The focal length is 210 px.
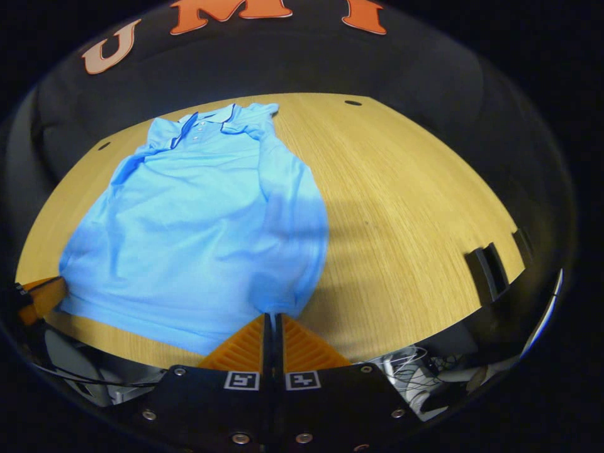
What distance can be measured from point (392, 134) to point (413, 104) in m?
0.418

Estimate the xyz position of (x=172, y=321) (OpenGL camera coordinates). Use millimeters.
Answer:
(-98, -86, -117)

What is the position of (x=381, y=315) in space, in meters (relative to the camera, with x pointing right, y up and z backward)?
(0.068, -0.081, -0.141)

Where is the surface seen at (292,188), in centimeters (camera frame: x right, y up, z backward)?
(-0.9, 4.5, -20.8)

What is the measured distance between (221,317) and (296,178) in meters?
0.174

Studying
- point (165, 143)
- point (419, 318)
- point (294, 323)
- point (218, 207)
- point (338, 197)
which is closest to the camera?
point (294, 323)

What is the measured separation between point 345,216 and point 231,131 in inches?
10.11

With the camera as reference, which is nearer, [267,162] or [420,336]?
[420,336]

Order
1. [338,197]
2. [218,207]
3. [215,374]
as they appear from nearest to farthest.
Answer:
[215,374] → [218,207] → [338,197]

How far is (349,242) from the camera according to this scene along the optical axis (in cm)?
18.3

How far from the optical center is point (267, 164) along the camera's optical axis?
0.228 m

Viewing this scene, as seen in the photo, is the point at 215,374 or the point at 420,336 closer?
the point at 215,374

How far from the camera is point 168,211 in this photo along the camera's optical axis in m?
0.181

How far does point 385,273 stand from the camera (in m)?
0.165

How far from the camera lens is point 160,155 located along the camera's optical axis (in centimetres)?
24.8

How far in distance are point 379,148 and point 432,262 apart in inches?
8.77

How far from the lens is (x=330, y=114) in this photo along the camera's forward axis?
38.8 cm

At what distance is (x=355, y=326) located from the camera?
5.34 inches

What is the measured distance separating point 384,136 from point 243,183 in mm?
293

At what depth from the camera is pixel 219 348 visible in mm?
83

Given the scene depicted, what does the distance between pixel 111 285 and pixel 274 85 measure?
2.290 feet

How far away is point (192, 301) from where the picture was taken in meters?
0.130

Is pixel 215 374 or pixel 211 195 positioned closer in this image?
pixel 215 374
